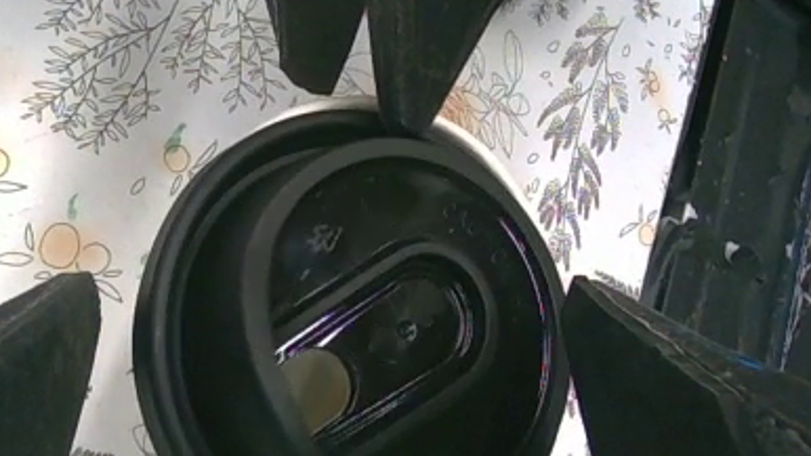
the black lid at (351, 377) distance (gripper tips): 0.015 m
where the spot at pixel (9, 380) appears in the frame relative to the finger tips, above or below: below
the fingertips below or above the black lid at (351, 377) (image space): above
